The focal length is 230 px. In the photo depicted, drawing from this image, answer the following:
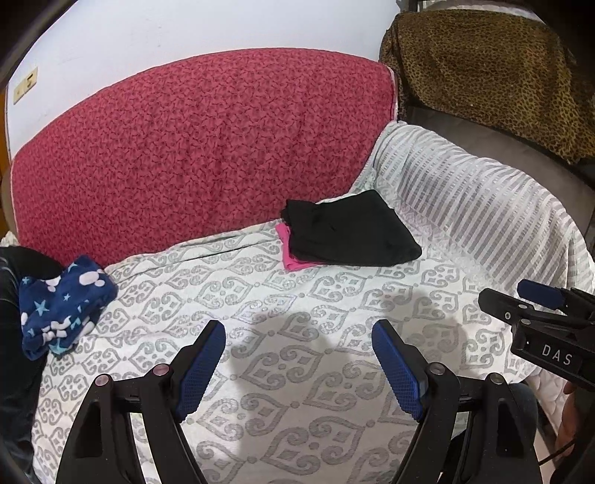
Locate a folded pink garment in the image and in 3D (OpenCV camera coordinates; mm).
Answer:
[299,266], at (-1, 12, 435)

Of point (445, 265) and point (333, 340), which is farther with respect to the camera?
point (445, 265)

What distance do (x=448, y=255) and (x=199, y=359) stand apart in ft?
1.73

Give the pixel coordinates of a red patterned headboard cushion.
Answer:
(201, 149)

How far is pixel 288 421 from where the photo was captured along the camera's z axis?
0.22 metres

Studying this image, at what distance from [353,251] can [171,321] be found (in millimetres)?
363

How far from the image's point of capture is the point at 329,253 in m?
0.43

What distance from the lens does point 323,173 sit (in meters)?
0.57

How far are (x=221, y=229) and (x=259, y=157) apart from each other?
19.6cm

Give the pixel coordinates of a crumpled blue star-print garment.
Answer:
(60,305)

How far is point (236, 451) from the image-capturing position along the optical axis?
18.6cm

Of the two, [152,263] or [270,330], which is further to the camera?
[152,263]

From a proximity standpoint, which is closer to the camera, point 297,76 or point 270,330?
point 270,330

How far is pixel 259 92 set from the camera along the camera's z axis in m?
0.41

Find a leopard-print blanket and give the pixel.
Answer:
(495, 75)

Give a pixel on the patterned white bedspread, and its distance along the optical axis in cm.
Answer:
(298, 357), 29.5 cm

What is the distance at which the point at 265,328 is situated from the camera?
0.34 meters

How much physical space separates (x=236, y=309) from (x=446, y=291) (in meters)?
0.39

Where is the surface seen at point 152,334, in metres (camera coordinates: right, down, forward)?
(-0.252, 0.128, 0.318)

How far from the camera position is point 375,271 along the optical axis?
432 millimetres

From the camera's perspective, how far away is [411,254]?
0.43 meters

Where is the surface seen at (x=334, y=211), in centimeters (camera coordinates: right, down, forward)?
(8.2, -11.6, 54.3)
